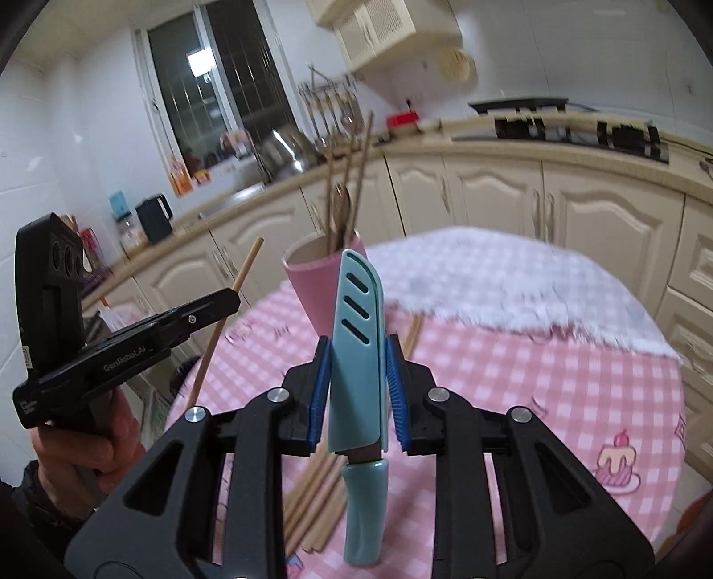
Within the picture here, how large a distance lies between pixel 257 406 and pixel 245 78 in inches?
76.49

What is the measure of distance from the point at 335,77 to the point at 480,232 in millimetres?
1668

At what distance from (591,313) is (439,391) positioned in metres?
0.246

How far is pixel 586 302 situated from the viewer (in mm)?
218

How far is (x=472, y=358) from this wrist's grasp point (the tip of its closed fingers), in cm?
14.7

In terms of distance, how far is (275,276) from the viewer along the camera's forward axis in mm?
1212

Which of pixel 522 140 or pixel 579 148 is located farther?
pixel 522 140

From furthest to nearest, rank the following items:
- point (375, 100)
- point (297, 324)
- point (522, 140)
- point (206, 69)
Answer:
point (375, 100) → point (206, 69) → point (522, 140) → point (297, 324)

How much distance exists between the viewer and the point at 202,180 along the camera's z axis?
1.422 m

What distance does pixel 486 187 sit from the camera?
30.97 inches

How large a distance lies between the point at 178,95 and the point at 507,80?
188.0 centimetres

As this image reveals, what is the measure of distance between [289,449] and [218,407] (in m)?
0.258

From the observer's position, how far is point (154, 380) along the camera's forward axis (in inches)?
36.19

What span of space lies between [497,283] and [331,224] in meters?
0.204

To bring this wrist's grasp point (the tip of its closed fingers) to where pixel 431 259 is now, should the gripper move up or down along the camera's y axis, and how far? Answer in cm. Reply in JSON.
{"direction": "up", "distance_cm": 5.7}

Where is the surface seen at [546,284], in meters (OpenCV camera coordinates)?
(0.214, 0.012, 0.263)

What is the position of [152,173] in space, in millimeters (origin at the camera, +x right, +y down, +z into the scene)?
(-1231, -600, 1216)

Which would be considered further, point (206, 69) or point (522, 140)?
point (206, 69)

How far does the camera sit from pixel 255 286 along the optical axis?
46.51 inches

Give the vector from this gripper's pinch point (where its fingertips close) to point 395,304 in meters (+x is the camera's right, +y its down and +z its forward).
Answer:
(0.042, 0.000, 0.198)

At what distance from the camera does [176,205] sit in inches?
53.72

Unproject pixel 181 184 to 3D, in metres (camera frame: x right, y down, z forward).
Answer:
(-1.078, -0.543, 1.355)

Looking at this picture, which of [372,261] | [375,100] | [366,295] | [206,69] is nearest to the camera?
[366,295]

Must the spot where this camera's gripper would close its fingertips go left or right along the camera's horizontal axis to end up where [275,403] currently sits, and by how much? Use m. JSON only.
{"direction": "left", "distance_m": 0.026}

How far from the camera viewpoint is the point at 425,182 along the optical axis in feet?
3.468

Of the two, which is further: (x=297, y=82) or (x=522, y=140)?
(x=297, y=82)

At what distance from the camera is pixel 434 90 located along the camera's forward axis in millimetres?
1363
